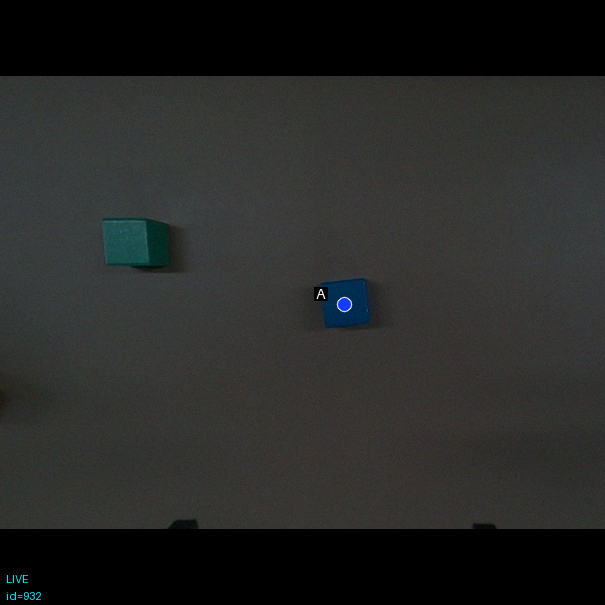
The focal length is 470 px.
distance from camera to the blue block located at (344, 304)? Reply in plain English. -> Estimated at 50.4 cm.
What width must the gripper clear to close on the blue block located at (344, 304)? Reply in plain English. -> Probably around 5.1 cm.
